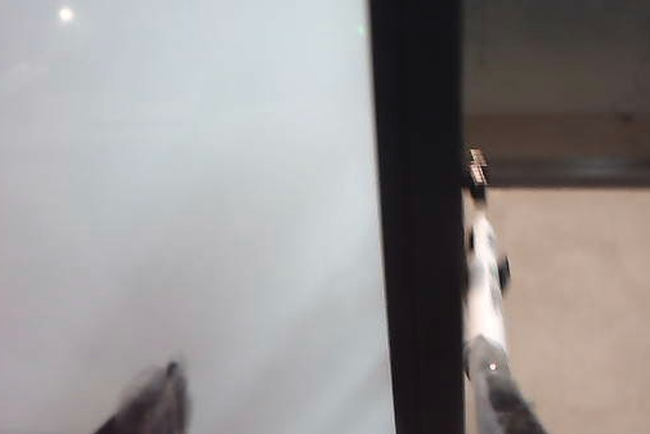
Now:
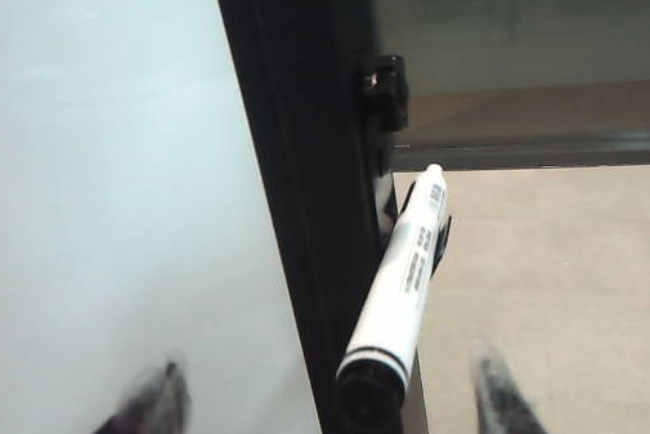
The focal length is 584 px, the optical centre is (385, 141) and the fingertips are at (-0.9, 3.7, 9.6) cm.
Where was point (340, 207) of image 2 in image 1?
[440, 251]
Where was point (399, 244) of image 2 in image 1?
[481, 279]
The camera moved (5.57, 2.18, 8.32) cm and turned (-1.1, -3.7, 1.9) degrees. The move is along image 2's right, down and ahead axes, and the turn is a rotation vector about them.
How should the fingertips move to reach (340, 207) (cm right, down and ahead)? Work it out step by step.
Same point in image 1: (440, 251)
Lens distortion: small
With the camera's turn undone = (440, 251) rotated by (1.1, 3.7, -1.9) degrees = (482, 238)
Disparity in x = 482 - 340 = 142 px
Pixels from centre = 482 - 385 = 97 px
Depth = (focal length * move right - pixels from centre * move ahead) / disparity = (584 * 5.57 - 97 * 8.32) / 142 = (3252.88 - 807.04) / 142 = 2445.84 / 142 = 17.2 cm
Right of the camera = (x - centre x) * depth / focal length = (340 - 385) * 17.2 / 584 = -1.3 cm
Down from the camera = (y - centre y) * depth / focal length = (207 - 141) * 17.2 / 584 = 1.9 cm
From the fingertips = (right, down, depth) - fingertips = (-1.3, 1.9, 17.2) - (-0.9, 3.7, 9.6) = (-0.4, -1.8, 7.6) cm
Is that point where the fingertips would close? no
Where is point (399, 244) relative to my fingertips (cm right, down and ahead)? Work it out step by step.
Same point in image 1: (481, 279)
Lens distortion: small
With the camera's turn undone = (481, 279) rotated by (1.1, 3.7, -1.9) degrees = (524, 265)
Disparity in x = 524 - 399 = 125 px
Pixels from centre = 524 - 385 = 139 px
Depth = (focal length * move right - pixels from centre * move ahead) / disparity = (584 * 5.57 - 139 * 8.32) / 125 = (3252.88 - 1156.48) / 125 = 2096.4 / 125 = 16.8 cm
Right of the camera = (x - centre x) * depth / focal length = (399 - 385) * 16.8 / 584 = 0.4 cm
Down from the camera = (y - centre y) * depth / focal length = (244 - 141) * 16.8 / 584 = 3.0 cm
From the fingertips = (right, down, depth) - fingertips = (0.4, 3.0, 16.8) - (-0.9, 3.7, 9.6) = (1.3, -0.7, 7.2) cm
Is that point where the fingertips would close? no
